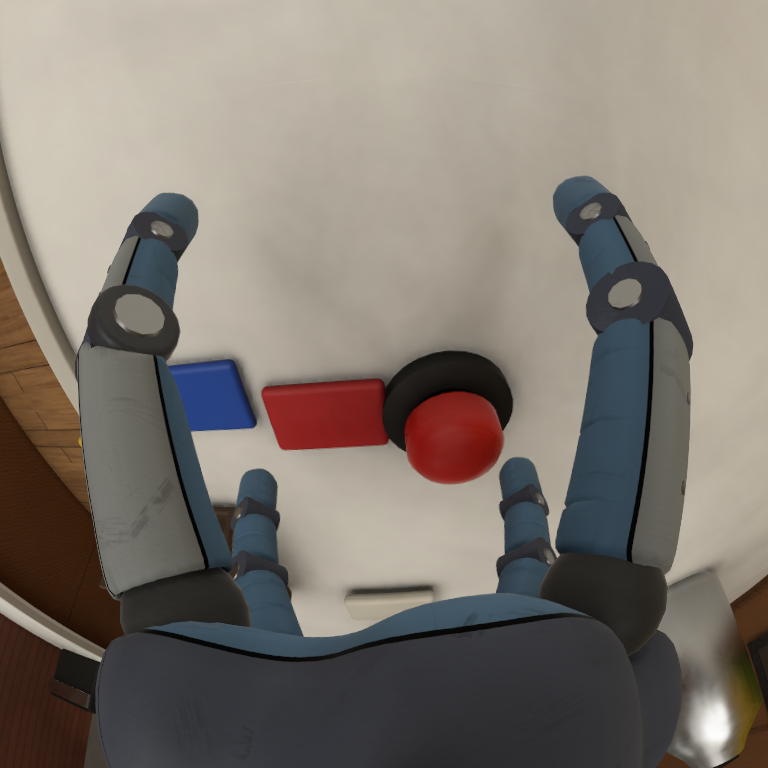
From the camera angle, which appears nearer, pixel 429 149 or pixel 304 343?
pixel 429 149

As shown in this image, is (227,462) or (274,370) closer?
(274,370)

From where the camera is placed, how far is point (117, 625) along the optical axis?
197.0cm

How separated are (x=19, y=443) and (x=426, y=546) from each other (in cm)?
236.3

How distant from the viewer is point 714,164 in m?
0.131

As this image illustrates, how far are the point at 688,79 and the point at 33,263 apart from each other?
36.0cm

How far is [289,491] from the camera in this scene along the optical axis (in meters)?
0.278

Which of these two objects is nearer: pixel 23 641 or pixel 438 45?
pixel 438 45

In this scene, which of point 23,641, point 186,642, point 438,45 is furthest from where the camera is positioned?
point 23,641

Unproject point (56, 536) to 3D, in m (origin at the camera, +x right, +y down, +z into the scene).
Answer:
(-1.973, 0.919, 1.650)

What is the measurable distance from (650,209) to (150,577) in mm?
228

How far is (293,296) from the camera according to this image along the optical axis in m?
0.182

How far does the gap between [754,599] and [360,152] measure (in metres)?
1.926

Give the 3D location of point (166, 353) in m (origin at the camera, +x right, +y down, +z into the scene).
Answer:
(-0.038, -0.005, 0.062)

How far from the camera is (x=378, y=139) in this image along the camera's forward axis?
13.8cm

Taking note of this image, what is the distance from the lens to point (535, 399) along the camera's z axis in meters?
0.228

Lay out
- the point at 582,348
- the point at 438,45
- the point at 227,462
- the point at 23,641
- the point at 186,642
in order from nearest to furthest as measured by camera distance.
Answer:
the point at 186,642
the point at 438,45
the point at 582,348
the point at 227,462
the point at 23,641

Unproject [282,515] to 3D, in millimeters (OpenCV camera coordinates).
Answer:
(-82, 107, 299)

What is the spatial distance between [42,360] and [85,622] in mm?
1749

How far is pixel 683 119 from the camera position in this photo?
0.393 ft

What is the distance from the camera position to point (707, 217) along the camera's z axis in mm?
150

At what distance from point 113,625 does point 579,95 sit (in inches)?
128.20

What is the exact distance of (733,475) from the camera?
31.3 centimetres
